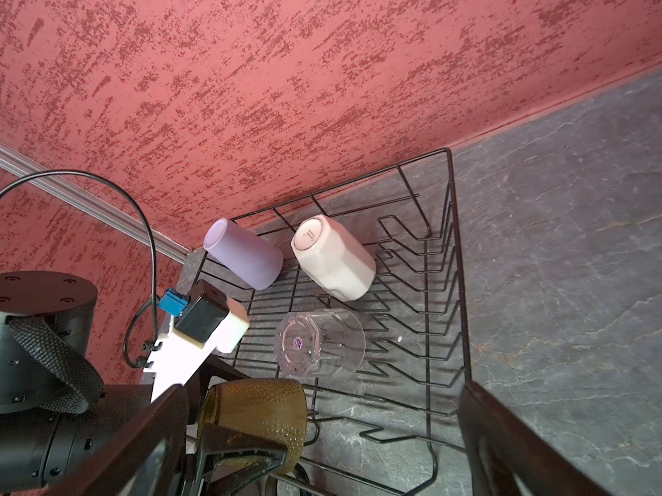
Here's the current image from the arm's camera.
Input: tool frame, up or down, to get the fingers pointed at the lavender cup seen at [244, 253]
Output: down
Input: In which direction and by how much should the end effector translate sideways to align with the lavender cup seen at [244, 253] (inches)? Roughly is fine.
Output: left: 5 inches
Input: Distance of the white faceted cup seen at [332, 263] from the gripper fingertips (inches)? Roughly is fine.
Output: approximately 10 inches
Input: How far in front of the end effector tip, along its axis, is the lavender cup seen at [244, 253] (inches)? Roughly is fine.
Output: approximately 14 inches
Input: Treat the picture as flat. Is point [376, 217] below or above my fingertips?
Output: above
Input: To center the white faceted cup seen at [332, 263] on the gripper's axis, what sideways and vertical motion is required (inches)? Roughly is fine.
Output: right: 1 inch, down: 4 inches
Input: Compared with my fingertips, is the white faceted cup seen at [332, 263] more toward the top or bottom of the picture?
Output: top
